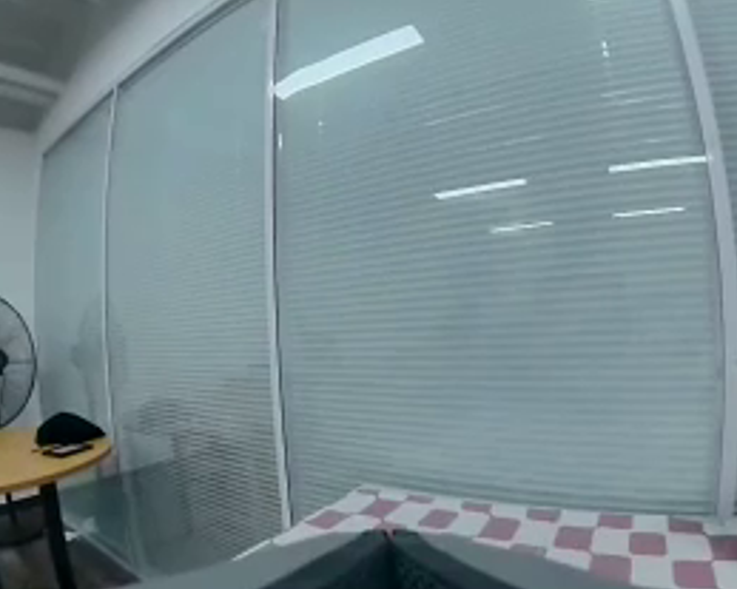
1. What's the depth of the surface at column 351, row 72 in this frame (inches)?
43.8 inches.
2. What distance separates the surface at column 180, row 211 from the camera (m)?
1.486 meters.
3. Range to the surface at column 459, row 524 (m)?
0.740 meters.
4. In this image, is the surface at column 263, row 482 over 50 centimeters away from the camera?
Yes.
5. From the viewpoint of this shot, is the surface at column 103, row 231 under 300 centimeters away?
Yes.
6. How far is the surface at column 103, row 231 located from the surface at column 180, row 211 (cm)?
63.3 centimeters.
